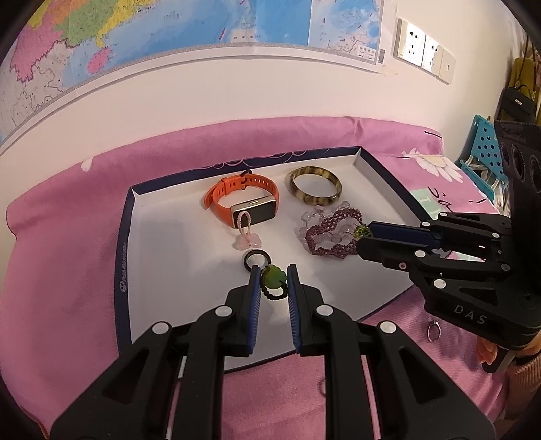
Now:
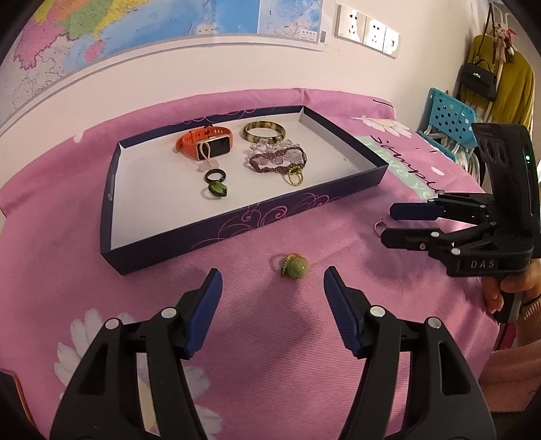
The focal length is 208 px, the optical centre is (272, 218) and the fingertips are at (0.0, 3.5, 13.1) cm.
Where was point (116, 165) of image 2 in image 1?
[128, 226]
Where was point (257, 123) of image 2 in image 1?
[306, 169]
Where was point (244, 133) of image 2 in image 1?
[291, 184]
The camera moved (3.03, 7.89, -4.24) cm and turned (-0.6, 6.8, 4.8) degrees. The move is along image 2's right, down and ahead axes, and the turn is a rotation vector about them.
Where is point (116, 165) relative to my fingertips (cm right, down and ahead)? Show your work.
In image 1: (128, 226)
Lens distortion: too large to triangulate
Estimated depth ≈ 18.6 cm
Right of the camera ≈ -18.2 cm
Down from the camera ≈ -6.1 cm
Offset = (right, down, depth) - fingertips = (-18.2, -6.1, 18.6) - (0.0, 3.5, 13.1) = (-18.2, -9.6, 5.5) cm
Between the fingers? no
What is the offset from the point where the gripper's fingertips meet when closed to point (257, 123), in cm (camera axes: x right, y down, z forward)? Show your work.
In image 1: (306, 169)
Lens distortion: too large to triangulate
Estimated depth ≈ 29.4 cm
Right of the camera ≈ -2.3 cm
Down from the camera ≈ -14.4 cm
Offset = (right, down, depth) - fingertips = (-2.3, -14.4, 29.4) - (0.0, 3.5, 13.1) = (-2.3, -17.9, 16.3) cm
Between the fingers? no
